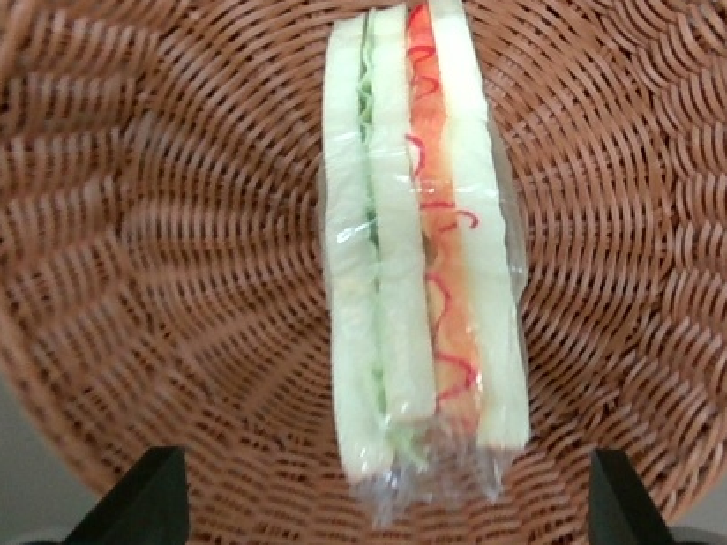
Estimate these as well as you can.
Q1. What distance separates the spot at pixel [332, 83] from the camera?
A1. 214 mm

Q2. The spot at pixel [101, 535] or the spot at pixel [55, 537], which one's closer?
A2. The spot at pixel [101, 535]

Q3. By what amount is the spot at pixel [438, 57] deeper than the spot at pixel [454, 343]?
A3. 34 mm

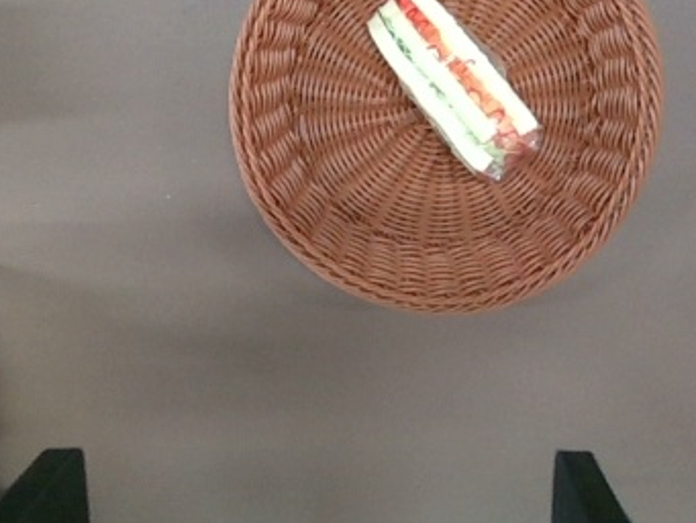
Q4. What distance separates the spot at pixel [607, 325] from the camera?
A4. 624 mm

